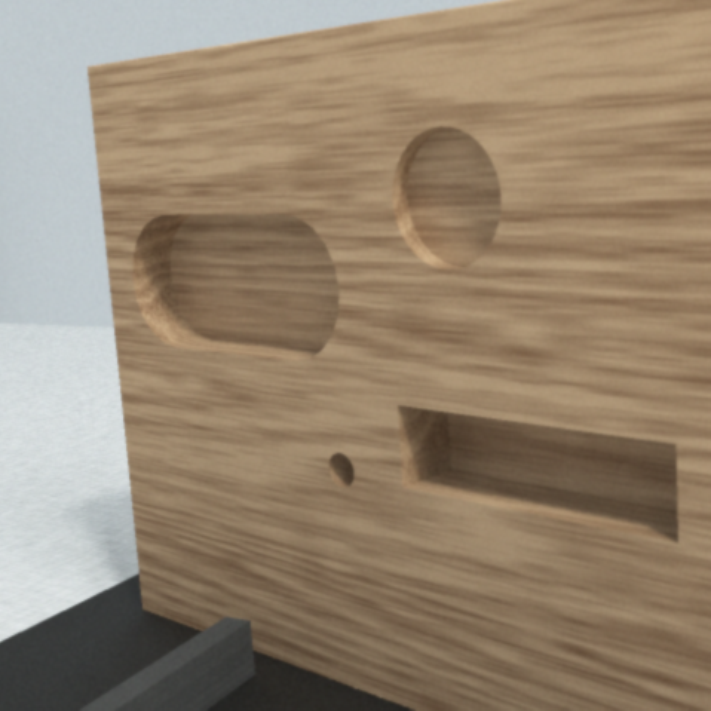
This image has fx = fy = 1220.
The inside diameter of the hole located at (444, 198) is 0.03 m.
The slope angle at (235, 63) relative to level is 90 degrees.
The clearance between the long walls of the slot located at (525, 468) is 0.02 m.
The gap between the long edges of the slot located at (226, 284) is 0.04 m.
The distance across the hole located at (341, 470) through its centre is 0.01 m.
